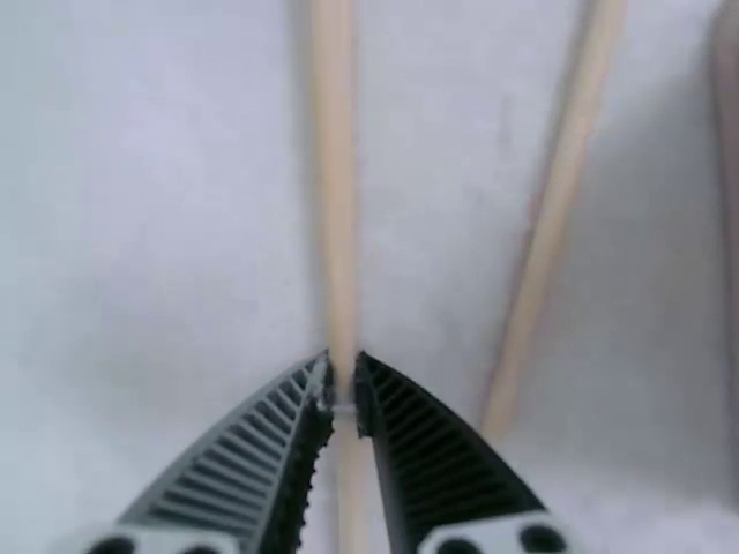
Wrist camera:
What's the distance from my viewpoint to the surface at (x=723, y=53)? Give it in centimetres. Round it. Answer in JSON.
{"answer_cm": 10}

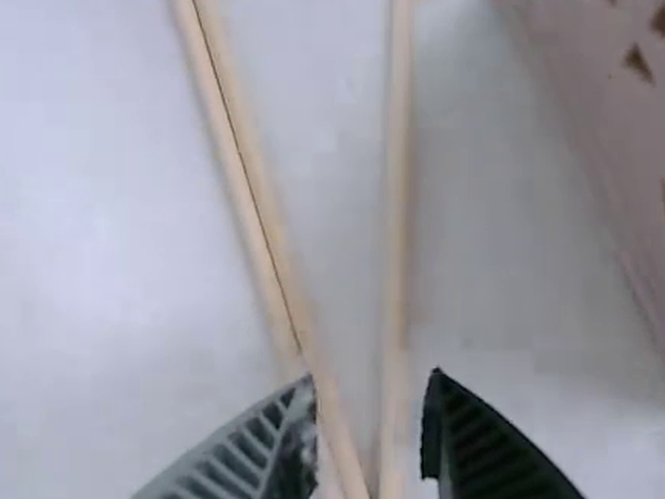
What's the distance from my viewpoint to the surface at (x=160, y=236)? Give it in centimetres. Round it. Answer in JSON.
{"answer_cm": 18}

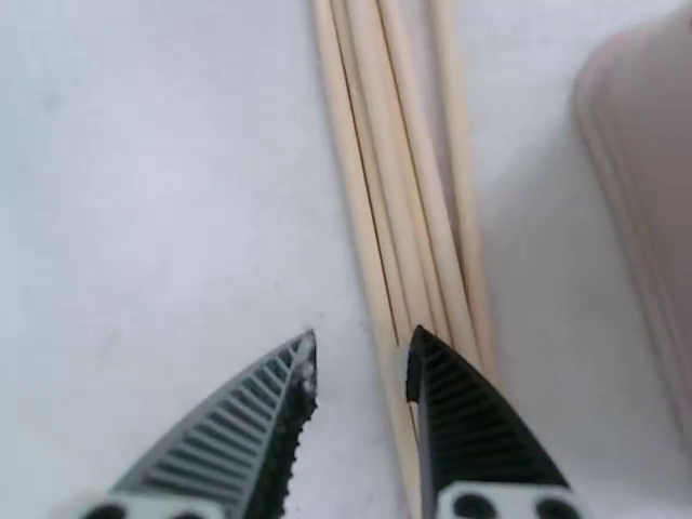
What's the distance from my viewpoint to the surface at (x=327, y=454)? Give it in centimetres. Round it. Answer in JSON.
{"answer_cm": 15}

